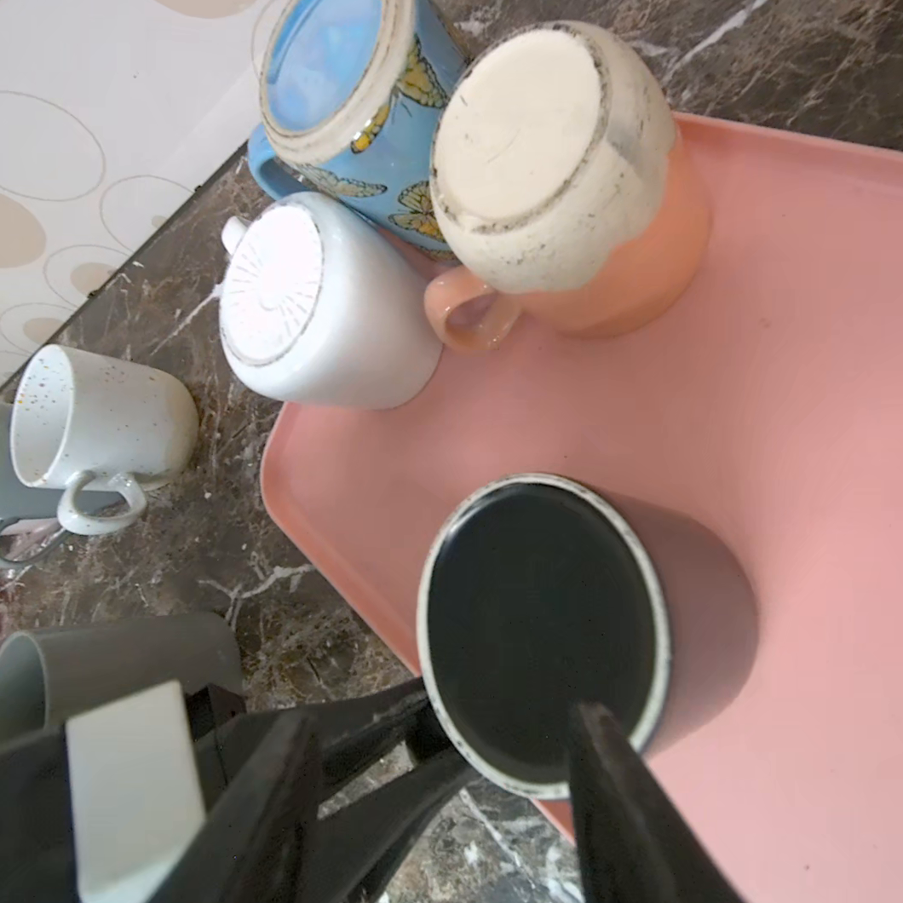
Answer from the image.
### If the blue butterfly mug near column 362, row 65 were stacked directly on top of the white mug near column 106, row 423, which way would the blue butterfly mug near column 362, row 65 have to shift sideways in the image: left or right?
left

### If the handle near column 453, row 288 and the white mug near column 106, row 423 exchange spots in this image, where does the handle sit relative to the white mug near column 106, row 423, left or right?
left

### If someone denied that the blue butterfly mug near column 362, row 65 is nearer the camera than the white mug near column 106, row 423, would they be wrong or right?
wrong

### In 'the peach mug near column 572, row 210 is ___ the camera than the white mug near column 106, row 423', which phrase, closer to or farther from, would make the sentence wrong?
farther from

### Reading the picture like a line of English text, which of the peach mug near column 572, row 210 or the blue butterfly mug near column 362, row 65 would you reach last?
the peach mug

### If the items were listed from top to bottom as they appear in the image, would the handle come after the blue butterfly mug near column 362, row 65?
yes

